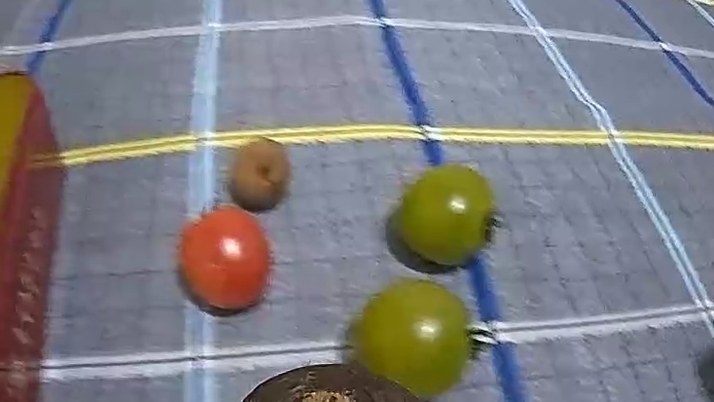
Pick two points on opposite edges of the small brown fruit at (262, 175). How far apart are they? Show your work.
True size ≈ 2.5 cm
Opposite edges: (227, 172), (291, 178)
Size in the image = sqrt((291 - 227)^2 + (178 - 172)^2) = 64 px
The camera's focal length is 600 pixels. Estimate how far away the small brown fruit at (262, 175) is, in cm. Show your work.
Depth = focal length * true size / size in the image = 600 * 2.5 / 64 = 23.4 cm
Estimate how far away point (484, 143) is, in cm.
27.2
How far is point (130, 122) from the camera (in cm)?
27.0
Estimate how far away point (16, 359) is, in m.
0.164
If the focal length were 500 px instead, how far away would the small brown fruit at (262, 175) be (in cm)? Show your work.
Depth = focal length * true size / size in the image = 500 * 2.5 / 64 = 19.5 cm
